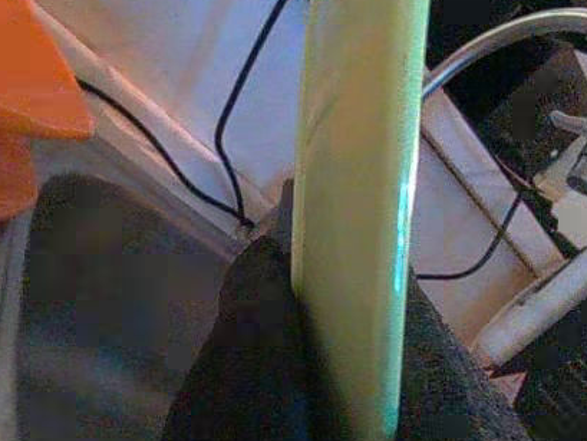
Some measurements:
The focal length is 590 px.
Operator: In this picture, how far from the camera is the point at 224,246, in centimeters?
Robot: approximately 51.9 cm
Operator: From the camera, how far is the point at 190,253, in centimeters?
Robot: approximately 45.7 cm
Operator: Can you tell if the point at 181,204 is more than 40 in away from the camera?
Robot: no
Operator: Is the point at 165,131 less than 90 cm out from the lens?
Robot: yes
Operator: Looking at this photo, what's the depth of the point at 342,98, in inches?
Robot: approximately 2.6 in
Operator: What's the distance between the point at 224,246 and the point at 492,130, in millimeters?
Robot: approximately 342 mm
